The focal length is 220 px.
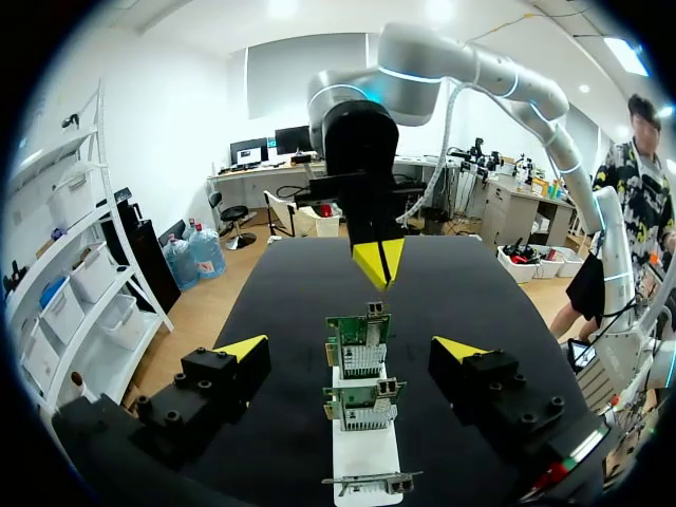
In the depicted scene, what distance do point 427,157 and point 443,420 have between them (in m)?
2.77

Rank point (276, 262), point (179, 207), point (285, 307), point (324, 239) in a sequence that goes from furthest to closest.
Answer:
point (179, 207)
point (324, 239)
point (276, 262)
point (285, 307)

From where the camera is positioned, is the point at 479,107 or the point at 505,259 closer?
the point at 505,259

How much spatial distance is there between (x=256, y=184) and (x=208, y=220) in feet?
2.91

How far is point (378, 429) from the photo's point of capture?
0.742 feet

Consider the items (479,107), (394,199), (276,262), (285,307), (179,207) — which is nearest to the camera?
(394,199)

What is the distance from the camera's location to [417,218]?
2.64m

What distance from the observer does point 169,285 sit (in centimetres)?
137.2

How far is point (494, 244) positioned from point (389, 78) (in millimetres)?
1997

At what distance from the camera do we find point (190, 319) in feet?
4.24

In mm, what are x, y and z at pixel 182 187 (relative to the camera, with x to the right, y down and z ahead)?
(-1747, -744, 1766)

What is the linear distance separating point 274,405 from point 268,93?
10.624 ft

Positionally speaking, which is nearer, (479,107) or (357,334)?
(357,334)

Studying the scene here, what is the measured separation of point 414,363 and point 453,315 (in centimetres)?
14.2

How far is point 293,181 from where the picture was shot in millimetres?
2797

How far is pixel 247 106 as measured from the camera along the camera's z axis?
2.28m

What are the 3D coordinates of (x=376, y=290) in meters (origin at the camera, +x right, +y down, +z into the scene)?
(0.060, 0.070, 0.472)

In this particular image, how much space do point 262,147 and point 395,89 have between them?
2881 millimetres

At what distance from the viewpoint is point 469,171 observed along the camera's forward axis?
200.5cm

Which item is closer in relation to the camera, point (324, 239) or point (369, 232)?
point (369, 232)

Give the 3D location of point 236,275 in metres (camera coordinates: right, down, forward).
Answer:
(-0.989, 0.148, 1.775)

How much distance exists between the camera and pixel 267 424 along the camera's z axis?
0.23 metres

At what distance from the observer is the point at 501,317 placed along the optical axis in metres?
0.38
